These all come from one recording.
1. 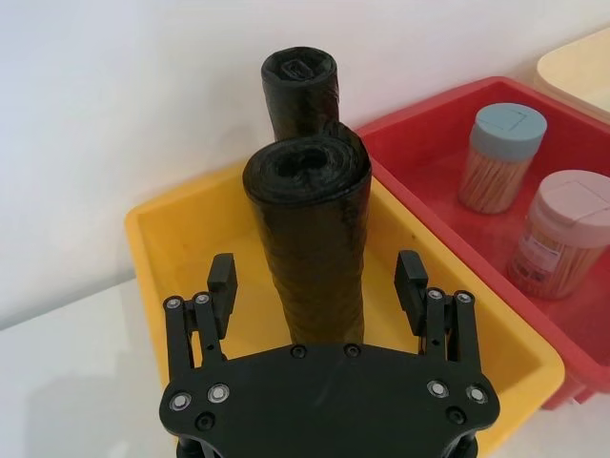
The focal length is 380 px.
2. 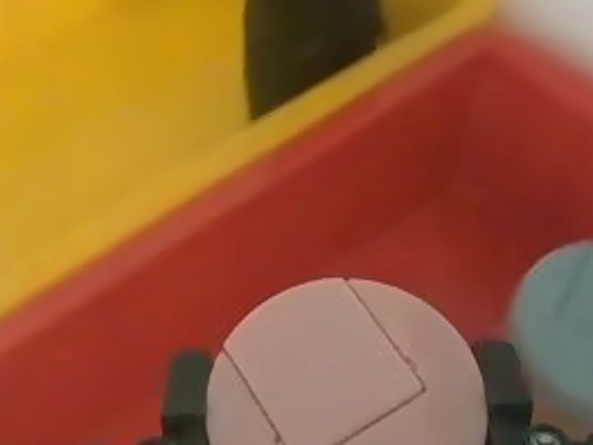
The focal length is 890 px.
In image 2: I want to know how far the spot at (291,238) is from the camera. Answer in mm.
290mm
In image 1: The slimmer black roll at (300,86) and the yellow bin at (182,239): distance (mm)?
192mm
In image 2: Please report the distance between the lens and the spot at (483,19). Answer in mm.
304mm
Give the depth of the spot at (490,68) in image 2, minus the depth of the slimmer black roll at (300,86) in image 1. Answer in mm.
96mm
